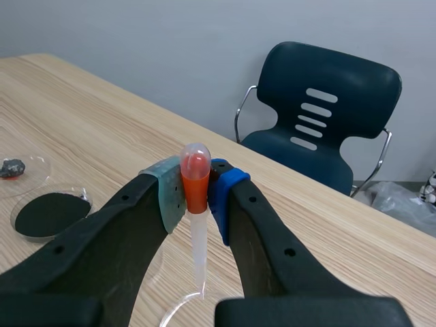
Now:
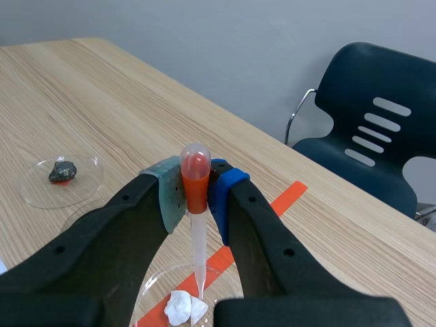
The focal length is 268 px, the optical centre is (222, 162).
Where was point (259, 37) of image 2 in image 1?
[201, 42]
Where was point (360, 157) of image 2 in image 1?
[304, 142]
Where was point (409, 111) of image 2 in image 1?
[336, 98]
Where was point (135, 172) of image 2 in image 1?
[81, 165]
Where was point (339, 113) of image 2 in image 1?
[280, 105]
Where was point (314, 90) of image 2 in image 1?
[255, 87]
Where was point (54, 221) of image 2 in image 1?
[6, 207]
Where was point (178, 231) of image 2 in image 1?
hidden
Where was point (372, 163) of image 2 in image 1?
[315, 147]
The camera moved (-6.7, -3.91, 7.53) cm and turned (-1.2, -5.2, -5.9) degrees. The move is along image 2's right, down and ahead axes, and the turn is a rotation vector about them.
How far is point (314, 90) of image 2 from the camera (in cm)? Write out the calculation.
Same point in image 1: (255, 87)
Lens distortion: small
Corrected for the turn = (255, 87) rotated by (1.2, 5.2, 5.9) degrees = (288, 85)
Parallax in x = 288 - 314 = -26 px
Pixels from centre = 288 - 222 = 66 px
Depth = (focal length × move right - pixels from centre × move ahead) / parallax = (268 × (-6.7) - 66 × 7.53) / (-26) = (-1795.6 - 496.98) / (-26) = -2292.58 / (-26) = 88.2 cm
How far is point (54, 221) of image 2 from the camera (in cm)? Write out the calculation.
Same point in image 1: (6, 207)
Lens distortion: small
Corrected for the turn = (6, 207) rotated by (1.2, 5.2, 5.9) degrees = (41, 179)
Parallax in y = 179 - 221 = -42 px
Pixels from centre = 179 - 162 = 17 px
Depth = (focal length × move down - pixels from centre × move ahead) / parallax = (268 × (-3.91) - 17 × 7.53) / (-42) = (-1047.88 - 128.01) / (-42) = -1175.89 / (-42) = 28.0 cm
